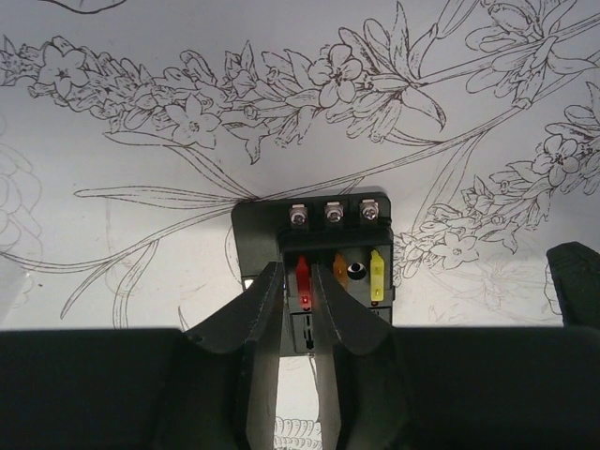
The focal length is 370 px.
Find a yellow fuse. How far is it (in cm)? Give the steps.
Position in the image: (375, 276)
Edge pixels: (376, 250), (376, 302)
Apparent size = 302 - 250 = 52 px
True size ≈ 2.3 cm
Distance = focal length * true size / apparent size = 370 * 2.3 / 52 = 16.4 cm
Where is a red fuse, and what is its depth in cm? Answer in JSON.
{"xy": [302, 274], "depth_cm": 15.3}
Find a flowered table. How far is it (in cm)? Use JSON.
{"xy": [142, 112], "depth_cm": 15.1}
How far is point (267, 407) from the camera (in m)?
0.09
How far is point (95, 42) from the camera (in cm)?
14.1
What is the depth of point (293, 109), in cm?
15.0
